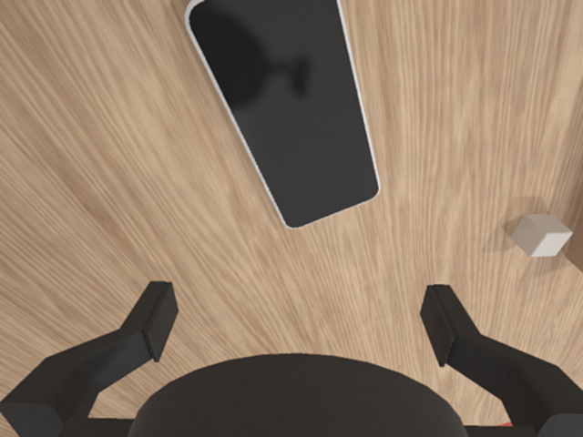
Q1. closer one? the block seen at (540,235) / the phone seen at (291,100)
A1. The phone

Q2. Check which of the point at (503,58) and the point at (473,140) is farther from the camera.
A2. The point at (473,140)

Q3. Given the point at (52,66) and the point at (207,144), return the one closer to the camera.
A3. The point at (52,66)

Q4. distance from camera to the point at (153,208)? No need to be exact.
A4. 244 millimetres

